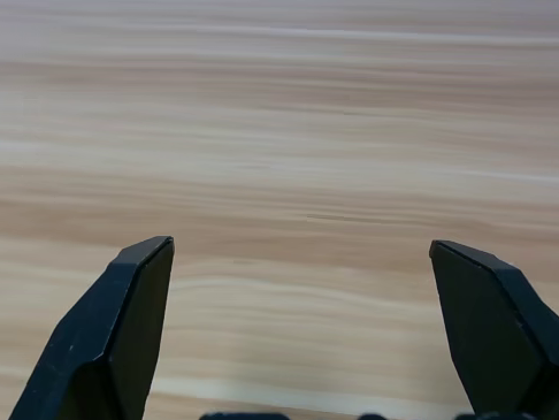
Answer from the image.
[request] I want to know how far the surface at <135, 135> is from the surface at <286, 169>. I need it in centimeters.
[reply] Going straight from the surface at <135, 135> to the surface at <286, 169> covers 11.6 cm.
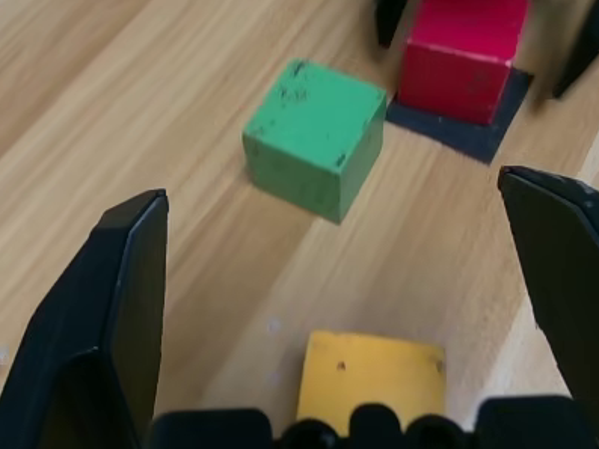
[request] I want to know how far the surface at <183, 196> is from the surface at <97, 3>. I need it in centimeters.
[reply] Going straight from the surface at <183, 196> to the surface at <97, 3> covers 13.0 cm.
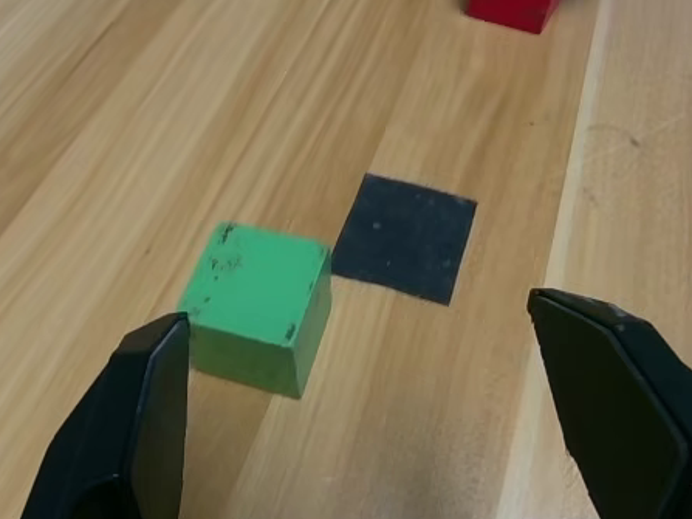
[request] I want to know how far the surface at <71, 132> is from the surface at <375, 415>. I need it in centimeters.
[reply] Going straight from the surface at <71, 132> to the surface at <375, 415> covers 19.8 cm.
